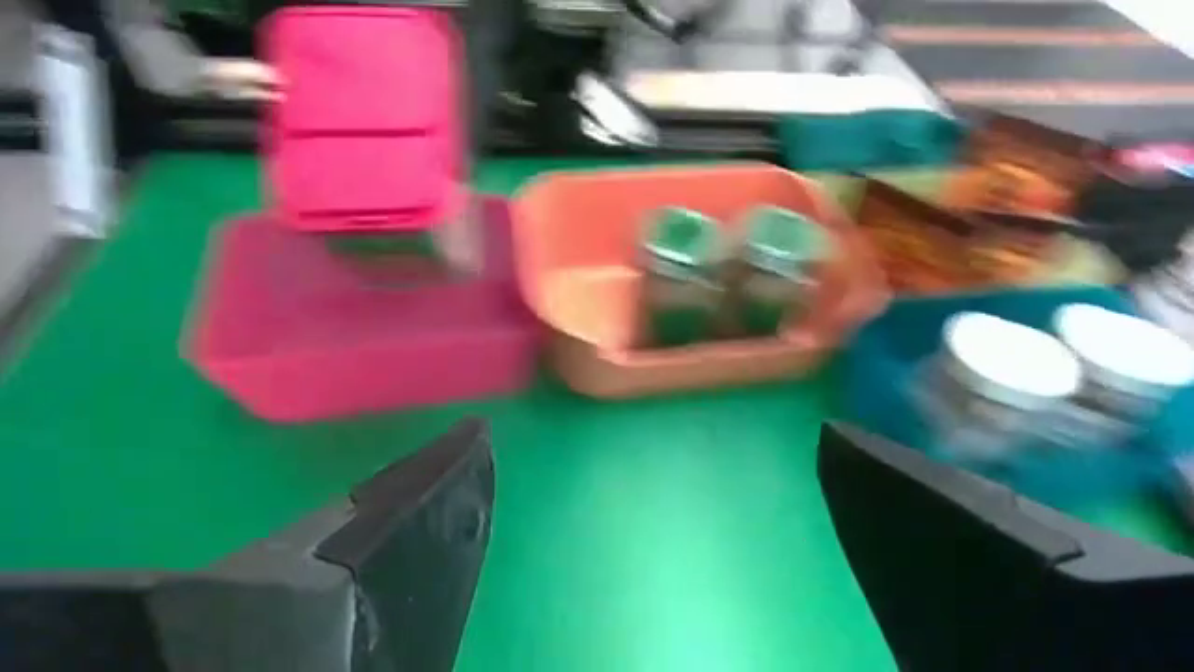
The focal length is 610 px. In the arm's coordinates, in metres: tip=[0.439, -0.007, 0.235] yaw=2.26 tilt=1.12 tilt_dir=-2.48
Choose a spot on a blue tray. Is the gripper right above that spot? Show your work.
Blue tray: pixel (896, 376)
Going straight down, the gripper lands: below the image
Error right in the image ~ 0.161 m
Error up in the image ~ 0.154 m
Image right, in the arm's axes = (cos(yaw), sin(yaw)) = (cos(2.26), sin(2.26)) = (-0.636, 0.772)
Image up, in the arm's axes = (-sin(yaw), cos(yaw)) = (-0.772, -0.636)
Move = error right * image right + error up * image up = 0.161 * (-0.636, 0.772) + 0.154 * (-0.772, -0.636) = (-0.221, 0.026) m
New position = tip + move = (0.439, -0.007) + (-0.221, 0.026) = (0.218, 0.019) m
Length of the move = sqrt((-0.221)**2 + 0.026**2) = 0.223 m
Lined up (within 0.02 m)? 0.223 >= 0.02, so no
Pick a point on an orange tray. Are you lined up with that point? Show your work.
Orange tray: pixel (581, 308)
Going straight down, the gripper lands: below the image
Error right in the image ~ -0.015 m
Error up in the image ~ 0.255 m
Image right, in the arm's axes = (cos(yaw), sin(yaw)) = (cos(2.26), sin(2.26)) = (-0.636, 0.772)
Image up, in the arm's axes = (-sin(yaw), cos(yaw)) = (-0.772, -0.636)
Move = error right * image right + error up * image up = -0.015 * (-0.636, 0.772) + 0.255 * (-0.772, -0.636) = (-0.187, -0.174) m
New position = tip + move = (0.439, -0.007) + (-0.187, -0.174) = (0.252, -0.181) m
Length of the move = sqrt((-0.187)**2 + (-0.174)**2) = 0.255 m
Lined up (within 0.02 m)? 0.255 >= 0.02, so no
